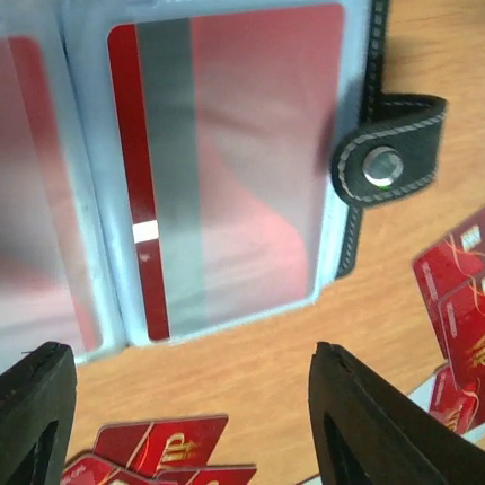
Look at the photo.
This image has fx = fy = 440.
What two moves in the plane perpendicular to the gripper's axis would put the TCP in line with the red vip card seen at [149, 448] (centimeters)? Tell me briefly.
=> Go 1.7 centimetres left and 8.6 centimetres down.
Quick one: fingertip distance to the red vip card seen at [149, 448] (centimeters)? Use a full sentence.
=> The red vip card seen at [149, 448] lies roughly 9.7 centimetres from the fingertips.
